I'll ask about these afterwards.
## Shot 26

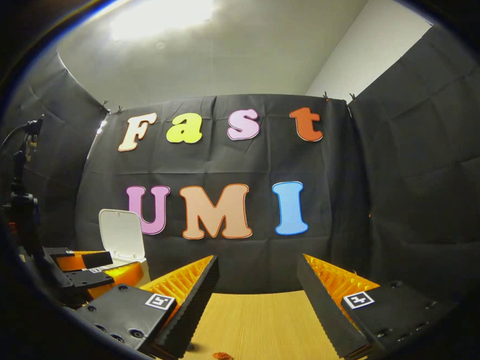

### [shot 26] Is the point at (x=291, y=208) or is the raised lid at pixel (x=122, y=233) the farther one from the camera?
point at (x=291, y=208)

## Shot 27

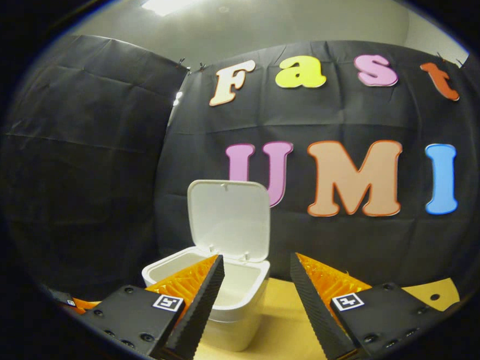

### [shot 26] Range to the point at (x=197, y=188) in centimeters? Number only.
98.9

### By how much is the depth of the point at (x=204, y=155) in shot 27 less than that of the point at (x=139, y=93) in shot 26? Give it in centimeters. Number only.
146.8

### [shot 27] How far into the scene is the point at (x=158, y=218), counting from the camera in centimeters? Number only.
111.7

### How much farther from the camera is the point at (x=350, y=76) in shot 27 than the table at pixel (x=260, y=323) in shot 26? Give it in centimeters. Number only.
12.1

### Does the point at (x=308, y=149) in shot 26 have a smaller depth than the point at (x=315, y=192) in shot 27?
no

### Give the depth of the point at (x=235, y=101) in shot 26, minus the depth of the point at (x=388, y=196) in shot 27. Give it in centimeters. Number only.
74.1

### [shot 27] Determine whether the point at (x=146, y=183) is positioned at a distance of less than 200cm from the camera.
yes

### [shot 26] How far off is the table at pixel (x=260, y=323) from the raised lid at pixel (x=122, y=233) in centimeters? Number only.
67.3

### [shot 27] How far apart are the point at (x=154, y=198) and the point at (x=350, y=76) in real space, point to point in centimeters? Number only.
143.1

